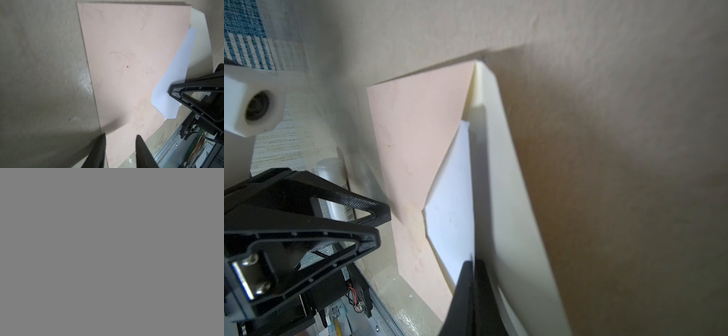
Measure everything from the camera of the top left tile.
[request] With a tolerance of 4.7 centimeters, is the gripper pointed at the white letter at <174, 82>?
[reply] No.
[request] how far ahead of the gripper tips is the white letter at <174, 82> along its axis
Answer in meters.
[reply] Approx. 0.063 meters.
